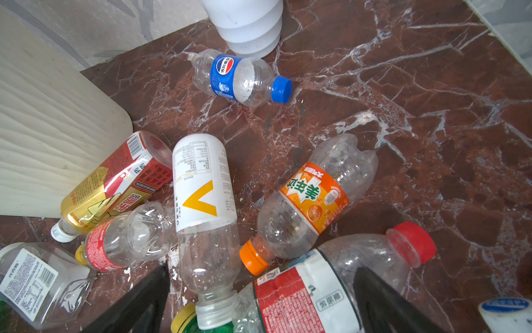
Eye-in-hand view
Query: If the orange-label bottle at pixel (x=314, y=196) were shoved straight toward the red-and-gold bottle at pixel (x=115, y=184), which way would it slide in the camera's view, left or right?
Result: Left.
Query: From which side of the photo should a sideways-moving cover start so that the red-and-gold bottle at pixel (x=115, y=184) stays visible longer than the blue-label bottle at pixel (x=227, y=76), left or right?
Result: Right.
